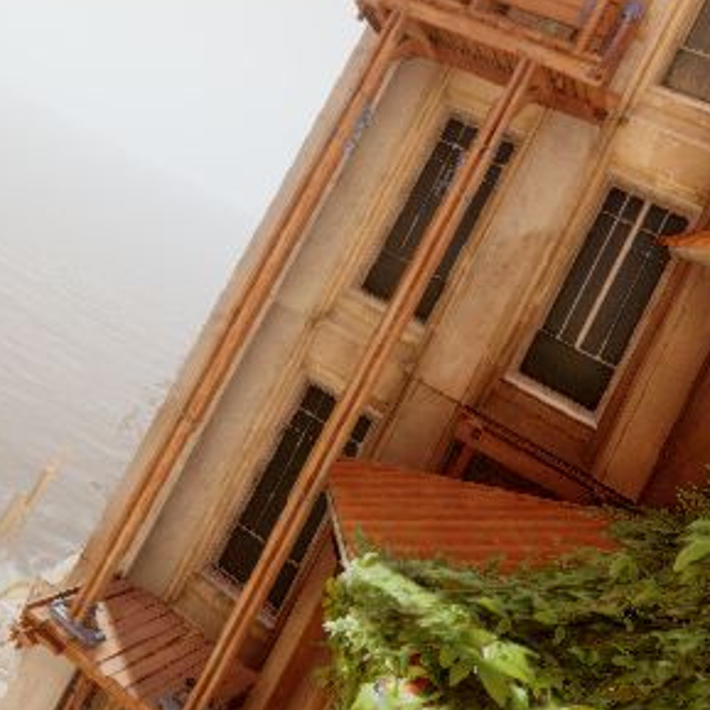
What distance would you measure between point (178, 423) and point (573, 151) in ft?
17.6

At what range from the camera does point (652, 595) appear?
5.48m

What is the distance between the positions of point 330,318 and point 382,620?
4995 mm

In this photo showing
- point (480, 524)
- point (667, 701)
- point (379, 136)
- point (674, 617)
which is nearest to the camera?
point (667, 701)

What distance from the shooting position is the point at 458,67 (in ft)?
29.6

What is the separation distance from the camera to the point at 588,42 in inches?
342

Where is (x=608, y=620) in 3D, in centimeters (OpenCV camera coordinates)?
(171, 171, 557)

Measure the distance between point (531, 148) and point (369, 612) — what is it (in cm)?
577

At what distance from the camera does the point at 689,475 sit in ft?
25.9

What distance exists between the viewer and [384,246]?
10030 mm

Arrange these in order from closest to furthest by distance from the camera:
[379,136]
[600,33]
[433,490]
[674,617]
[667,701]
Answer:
[667,701] < [674,617] < [433,490] < [600,33] < [379,136]

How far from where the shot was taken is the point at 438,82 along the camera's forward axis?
375 inches

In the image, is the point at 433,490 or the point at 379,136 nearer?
the point at 433,490

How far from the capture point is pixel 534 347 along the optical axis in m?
9.36

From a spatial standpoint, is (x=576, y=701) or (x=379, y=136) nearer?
(x=576, y=701)

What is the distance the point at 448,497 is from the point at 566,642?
281cm

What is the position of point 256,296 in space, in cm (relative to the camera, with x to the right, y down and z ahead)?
(-102, -68, 843)

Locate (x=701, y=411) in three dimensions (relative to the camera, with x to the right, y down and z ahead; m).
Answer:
(3.55, 0.53, 8.05)

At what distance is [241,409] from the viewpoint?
10.1 m

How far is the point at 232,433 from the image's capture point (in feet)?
33.1

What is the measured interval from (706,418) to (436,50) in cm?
508

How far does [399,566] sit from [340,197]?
195 inches

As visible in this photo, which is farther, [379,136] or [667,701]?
[379,136]
